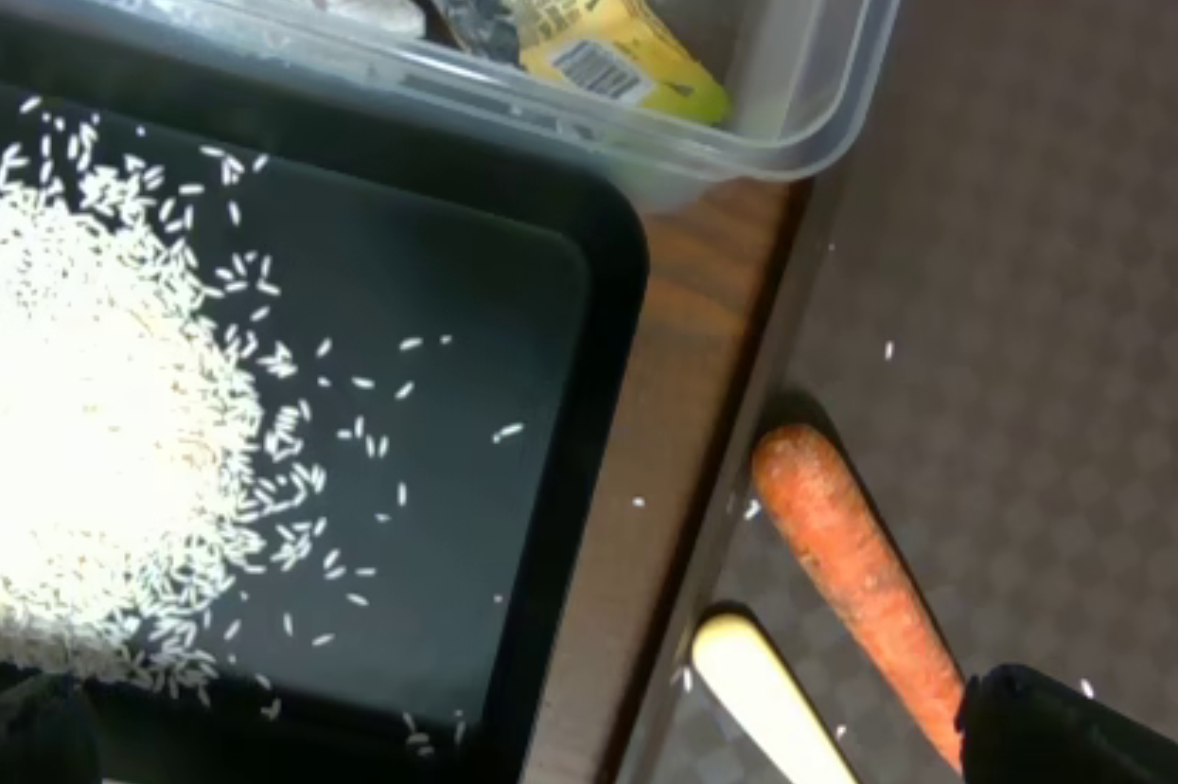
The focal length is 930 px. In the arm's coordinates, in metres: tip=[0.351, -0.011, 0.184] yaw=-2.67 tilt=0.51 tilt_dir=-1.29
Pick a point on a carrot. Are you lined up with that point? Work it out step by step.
Carrot: pixel (810, 490)
Going straight down, the gripper lands at: (455, 527)
Error right in the picture ≈ 0.103 m
Error up in the picture ≈ 0.013 m
Picture right, in the arm's axes = (cos(yaw), sin(yaw)) = (cos(-2.67), sin(-2.67)) = (-0.891, -0.454)
Picture up, in the arm's axes = (-sin(yaw), cos(yaw)) = (0.454, -0.891)
Move = error right · picture right + error up · picture up = 0.103 · (-0.891, -0.454) + 0.013 · (0.454, -0.891) = (-0.086, -0.058) m
New position = tip + move = (0.351, -0.011) + (-0.086, -0.058) = (0.265, -0.069) m
Distance to move = √((-0.086)² + (-0.058)²) = 0.104 m
Lined up (within 0.02 m)? 0.104 ≥ 0.02, so no
